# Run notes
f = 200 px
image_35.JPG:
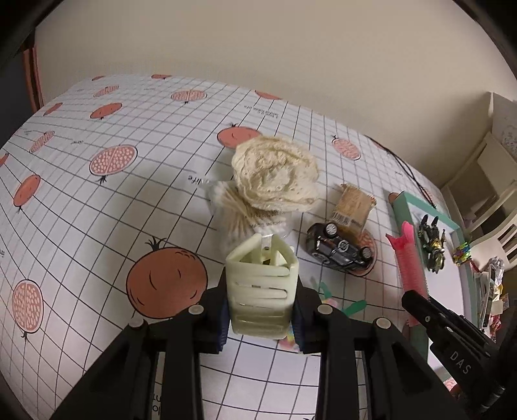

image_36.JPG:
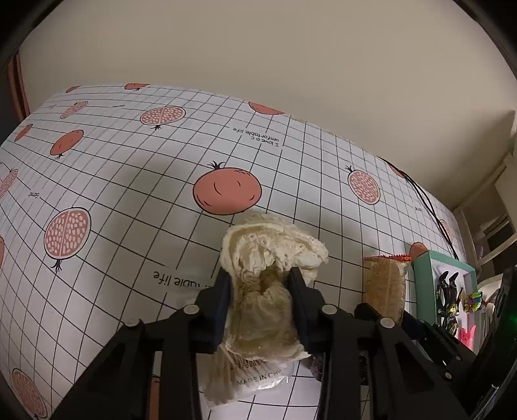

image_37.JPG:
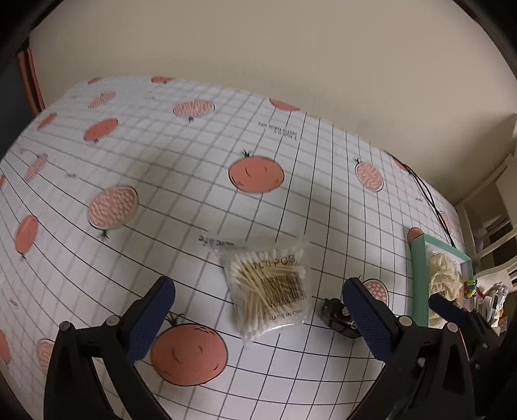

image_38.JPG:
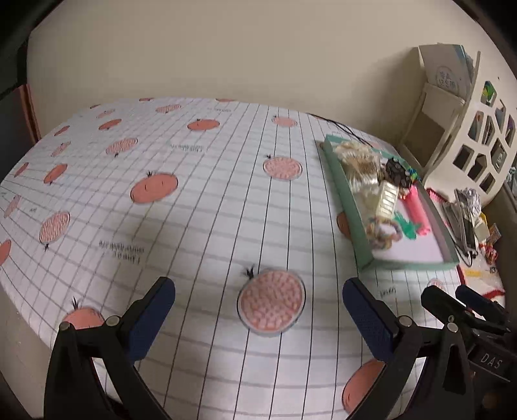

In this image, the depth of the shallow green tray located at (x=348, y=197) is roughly 25.9 cm.
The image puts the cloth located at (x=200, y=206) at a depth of 23.5 cm.
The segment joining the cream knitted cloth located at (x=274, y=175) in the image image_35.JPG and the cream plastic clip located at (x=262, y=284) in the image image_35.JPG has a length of 9.6 cm.
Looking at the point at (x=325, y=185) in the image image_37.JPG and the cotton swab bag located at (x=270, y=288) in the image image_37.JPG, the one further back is the point at (x=325, y=185) in the image image_37.JPG.
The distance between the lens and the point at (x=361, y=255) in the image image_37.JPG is 21.8 cm.
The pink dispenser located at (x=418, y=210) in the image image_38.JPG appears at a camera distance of 26.7 cm.
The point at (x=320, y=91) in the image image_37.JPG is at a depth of 35.2 cm.
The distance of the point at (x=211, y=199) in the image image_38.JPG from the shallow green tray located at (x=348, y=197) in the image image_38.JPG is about 18.6 cm.
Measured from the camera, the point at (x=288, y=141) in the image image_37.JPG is 28.5 cm away.
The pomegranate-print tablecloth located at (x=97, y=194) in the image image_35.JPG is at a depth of 16.7 cm.
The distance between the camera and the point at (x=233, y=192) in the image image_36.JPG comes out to 19.7 cm.
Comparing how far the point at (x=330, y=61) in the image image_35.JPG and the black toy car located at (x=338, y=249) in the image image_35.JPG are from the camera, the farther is the point at (x=330, y=61) in the image image_35.JPG.
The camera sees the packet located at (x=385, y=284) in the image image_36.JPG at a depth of 15.2 cm.
